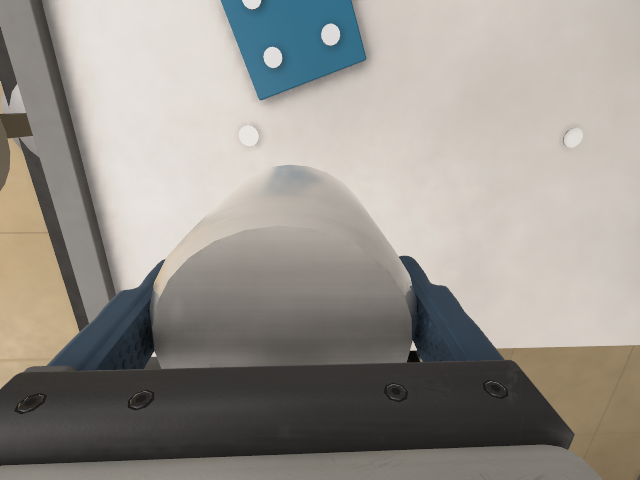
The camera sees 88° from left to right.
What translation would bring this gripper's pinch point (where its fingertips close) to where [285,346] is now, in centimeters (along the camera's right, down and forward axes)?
(0.2, 2.0, -4.6)

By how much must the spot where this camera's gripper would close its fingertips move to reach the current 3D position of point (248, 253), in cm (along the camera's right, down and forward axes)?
(-0.8, -1.3, -6.0)

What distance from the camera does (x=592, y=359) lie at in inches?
64.11

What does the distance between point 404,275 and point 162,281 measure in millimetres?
81

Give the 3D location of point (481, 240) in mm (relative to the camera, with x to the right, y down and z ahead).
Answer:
(247, 1, 509)

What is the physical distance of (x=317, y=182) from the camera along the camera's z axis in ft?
0.482

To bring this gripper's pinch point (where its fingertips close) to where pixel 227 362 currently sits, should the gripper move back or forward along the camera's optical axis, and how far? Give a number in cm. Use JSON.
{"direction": "back", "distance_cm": 4.4}

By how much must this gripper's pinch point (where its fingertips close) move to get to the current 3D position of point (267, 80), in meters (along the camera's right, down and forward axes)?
(-0.049, -0.211, 0.241)

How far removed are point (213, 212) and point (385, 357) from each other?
0.269 feet

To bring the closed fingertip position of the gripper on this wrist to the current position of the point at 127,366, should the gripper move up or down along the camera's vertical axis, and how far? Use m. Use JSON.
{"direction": "down", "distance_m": 0.023}

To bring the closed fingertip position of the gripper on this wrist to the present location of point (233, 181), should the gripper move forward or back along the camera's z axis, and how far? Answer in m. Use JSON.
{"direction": "forward", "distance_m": 0.295}

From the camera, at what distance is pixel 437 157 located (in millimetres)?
458

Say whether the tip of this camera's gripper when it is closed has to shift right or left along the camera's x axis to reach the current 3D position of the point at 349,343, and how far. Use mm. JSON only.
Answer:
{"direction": "right", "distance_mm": 25}

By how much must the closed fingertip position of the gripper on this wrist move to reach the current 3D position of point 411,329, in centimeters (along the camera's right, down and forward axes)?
(4.7, 1.4, -4.6)

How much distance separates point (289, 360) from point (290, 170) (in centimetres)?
9.1

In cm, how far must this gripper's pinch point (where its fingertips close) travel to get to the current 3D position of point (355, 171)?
32.5

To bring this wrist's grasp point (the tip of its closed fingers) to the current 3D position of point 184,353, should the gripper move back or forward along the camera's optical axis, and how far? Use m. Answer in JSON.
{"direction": "back", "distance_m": 0.047}

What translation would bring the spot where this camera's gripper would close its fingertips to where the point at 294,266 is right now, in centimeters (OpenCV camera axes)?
(0.6, -0.9, -5.7)

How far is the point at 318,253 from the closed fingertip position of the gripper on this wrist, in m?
0.062

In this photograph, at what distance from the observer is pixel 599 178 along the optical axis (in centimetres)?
48.0
